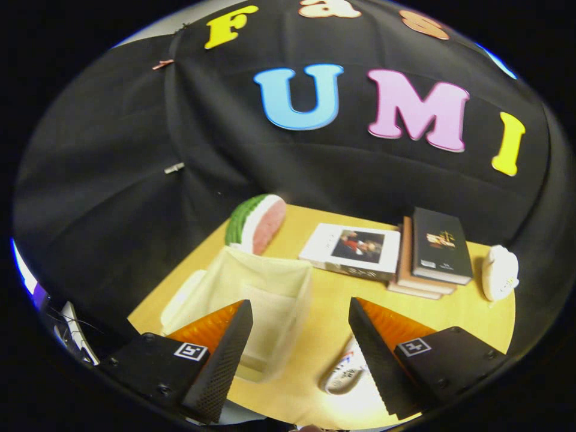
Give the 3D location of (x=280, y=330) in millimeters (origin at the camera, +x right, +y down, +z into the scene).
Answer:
(-21, 290, 366)

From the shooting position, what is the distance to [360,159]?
66.7cm

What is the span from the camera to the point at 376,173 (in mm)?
670

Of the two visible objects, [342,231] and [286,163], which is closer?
[342,231]

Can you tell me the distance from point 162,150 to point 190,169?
0.202 metres

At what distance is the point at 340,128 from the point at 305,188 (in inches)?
12.69

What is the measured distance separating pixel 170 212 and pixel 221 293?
0.744 meters

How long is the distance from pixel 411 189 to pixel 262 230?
57.0 centimetres

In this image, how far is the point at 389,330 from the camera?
8.2 centimetres

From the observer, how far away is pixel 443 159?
0.506 m

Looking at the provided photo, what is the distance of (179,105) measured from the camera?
710 mm

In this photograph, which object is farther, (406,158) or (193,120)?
(193,120)

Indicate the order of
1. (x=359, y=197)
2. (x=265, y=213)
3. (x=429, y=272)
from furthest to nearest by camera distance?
(x=359, y=197)
(x=265, y=213)
(x=429, y=272)

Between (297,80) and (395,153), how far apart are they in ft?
1.536

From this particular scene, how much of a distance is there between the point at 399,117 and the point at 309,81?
1.127 ft

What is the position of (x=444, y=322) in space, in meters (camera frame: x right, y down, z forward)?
(0.382, 0.299, 0.294)

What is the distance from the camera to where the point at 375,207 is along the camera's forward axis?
29.64 inches

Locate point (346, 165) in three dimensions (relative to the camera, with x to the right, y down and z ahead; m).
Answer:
(0.220, -0.221, 0.705)

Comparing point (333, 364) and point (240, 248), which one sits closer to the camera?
point (333, 364)

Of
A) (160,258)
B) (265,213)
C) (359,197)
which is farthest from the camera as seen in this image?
(160,258)

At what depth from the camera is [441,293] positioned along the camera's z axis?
1.138 ft

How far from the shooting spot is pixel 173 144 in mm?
831

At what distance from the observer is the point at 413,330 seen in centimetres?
7.5
